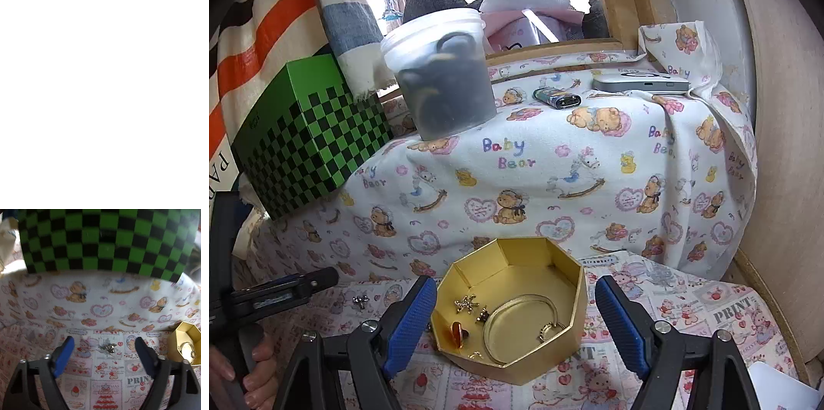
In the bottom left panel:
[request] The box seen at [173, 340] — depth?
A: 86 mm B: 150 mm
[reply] B
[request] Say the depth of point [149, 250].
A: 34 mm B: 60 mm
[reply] B
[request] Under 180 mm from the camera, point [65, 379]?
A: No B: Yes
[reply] B
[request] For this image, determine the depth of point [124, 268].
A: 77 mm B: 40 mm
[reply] A
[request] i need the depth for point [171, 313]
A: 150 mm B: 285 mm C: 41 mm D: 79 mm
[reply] A
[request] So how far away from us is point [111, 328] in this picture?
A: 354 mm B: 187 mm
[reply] B
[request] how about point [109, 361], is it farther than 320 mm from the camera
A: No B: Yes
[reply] A
